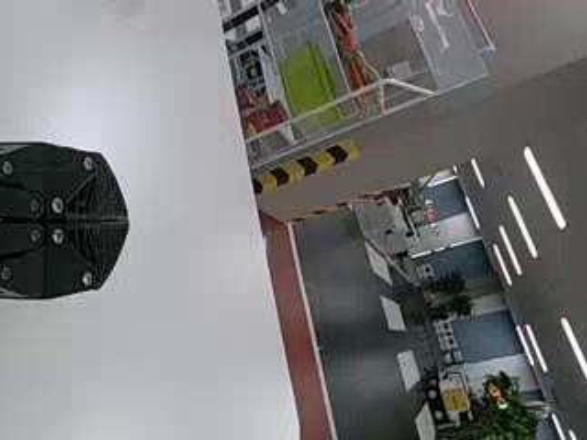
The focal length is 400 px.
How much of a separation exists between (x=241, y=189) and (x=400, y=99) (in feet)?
6.097

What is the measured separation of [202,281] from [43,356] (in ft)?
0.643

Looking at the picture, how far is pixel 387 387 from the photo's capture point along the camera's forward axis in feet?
16.417

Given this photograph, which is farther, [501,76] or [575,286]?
[575,286]

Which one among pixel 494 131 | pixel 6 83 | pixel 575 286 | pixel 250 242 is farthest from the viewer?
pixel 575 286

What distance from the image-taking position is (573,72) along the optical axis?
2104 mm

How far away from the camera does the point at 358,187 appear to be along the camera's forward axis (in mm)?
2879

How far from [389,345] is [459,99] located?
4.584 meters

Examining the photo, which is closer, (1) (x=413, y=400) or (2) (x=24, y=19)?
(2) (x=24, y=19)

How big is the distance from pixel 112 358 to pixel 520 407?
9.478 meters

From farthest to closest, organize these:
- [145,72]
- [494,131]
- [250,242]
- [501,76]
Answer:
1. [494,131]
2. [501,76]
3. [250,242]
4. [145,72]

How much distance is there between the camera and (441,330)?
12145 mm

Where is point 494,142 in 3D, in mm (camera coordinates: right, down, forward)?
(1272, -498, 2636)

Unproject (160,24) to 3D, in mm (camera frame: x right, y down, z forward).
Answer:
(-179, -263, 519)

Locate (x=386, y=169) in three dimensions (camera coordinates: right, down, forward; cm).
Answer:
(60.7, -33.5, 270.0)

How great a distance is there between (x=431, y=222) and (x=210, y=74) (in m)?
10.891

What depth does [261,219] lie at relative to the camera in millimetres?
2956

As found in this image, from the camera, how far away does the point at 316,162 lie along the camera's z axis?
2.425 metres

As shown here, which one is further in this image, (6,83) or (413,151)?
(413,151)

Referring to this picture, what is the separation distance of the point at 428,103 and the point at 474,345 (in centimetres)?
1146.1

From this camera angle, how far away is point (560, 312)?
729.6cm

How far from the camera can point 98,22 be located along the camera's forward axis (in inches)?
15.47

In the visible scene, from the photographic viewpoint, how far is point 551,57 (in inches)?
81.44
